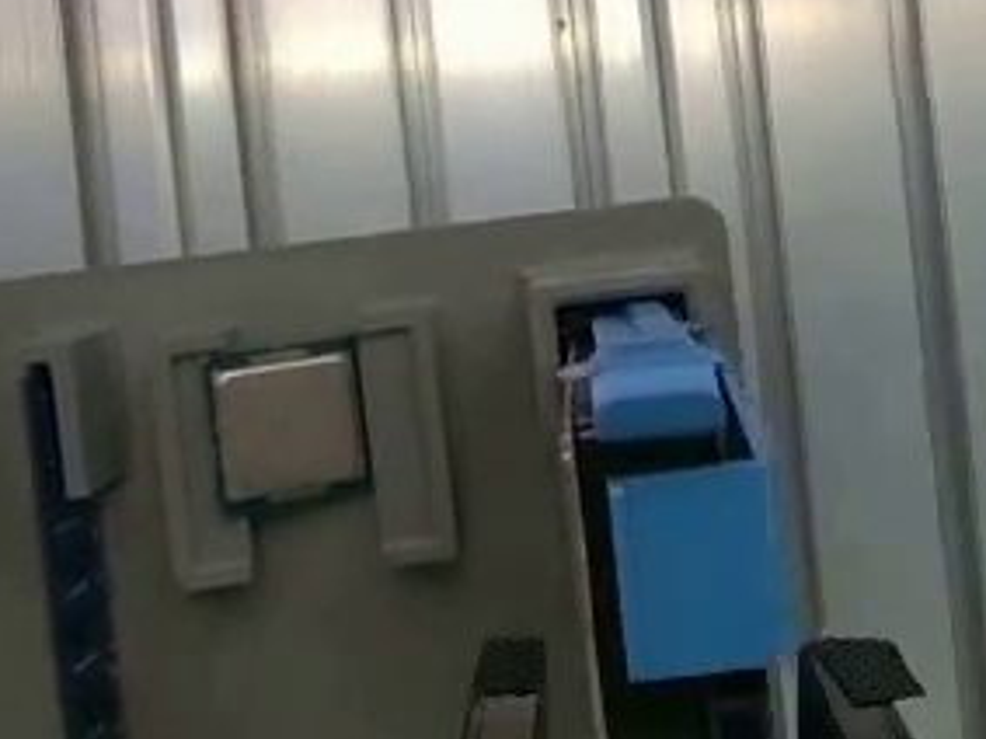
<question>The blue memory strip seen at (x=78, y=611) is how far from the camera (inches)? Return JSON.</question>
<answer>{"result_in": 12.1}</answer>
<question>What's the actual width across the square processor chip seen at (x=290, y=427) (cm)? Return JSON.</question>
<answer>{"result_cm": 3.2}</answer>
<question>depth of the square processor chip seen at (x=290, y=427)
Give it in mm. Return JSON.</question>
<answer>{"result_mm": 316}</answer>
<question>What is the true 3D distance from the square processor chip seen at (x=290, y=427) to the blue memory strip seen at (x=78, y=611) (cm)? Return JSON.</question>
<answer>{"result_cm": 6.1}</answer>
